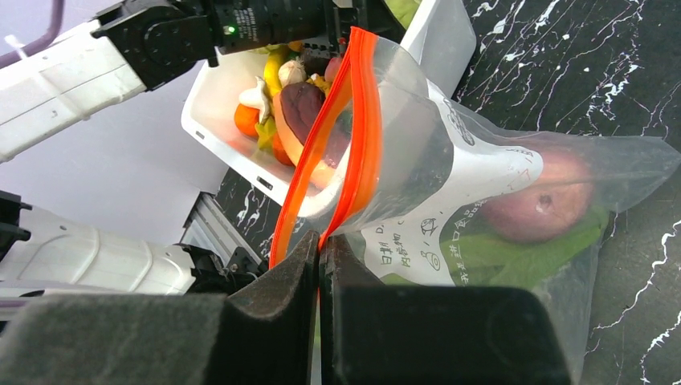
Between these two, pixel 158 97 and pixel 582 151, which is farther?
pixel 158 97

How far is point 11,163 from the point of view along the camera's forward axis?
0.554 meters

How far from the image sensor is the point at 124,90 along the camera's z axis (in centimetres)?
29.7

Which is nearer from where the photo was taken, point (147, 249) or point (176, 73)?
point (176, 73)

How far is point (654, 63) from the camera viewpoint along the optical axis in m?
0.317

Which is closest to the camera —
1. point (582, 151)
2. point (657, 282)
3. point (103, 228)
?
point (657, 282)

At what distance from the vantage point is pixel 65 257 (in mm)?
359

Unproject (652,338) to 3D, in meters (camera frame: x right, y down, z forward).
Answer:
(0.247, 0.114, 0.274)

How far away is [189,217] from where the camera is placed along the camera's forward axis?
2.608ft

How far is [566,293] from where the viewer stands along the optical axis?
0.309m

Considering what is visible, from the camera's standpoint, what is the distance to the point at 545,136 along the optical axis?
349mm

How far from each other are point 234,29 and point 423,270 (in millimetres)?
273

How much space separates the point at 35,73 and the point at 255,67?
395 millimetres

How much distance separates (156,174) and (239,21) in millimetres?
494

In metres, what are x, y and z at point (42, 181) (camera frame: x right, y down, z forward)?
(-0.511, -0.025, 0.590)

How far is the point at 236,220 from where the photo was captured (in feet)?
2.227

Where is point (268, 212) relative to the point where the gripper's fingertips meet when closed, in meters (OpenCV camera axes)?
(-0.120, 0.013, 0.472)

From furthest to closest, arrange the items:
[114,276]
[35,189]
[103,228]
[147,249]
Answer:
[103,228] > [35,189] > [147,249] > [114,276]

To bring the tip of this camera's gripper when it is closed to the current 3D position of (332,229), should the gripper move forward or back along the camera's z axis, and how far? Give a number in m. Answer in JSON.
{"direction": "back", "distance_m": 0.024}

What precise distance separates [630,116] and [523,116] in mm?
92

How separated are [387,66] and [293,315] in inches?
4.62

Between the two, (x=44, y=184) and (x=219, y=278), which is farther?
(x=44, y=184)

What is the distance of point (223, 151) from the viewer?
0.480m

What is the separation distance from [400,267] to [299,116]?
0.363 metres

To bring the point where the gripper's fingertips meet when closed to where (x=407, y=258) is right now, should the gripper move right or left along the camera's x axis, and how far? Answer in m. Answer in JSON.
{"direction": "right", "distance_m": 0.041}

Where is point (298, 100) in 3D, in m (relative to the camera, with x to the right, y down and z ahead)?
(-0.062, -0.138, 0.504)

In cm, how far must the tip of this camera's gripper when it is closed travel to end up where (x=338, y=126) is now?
7.4
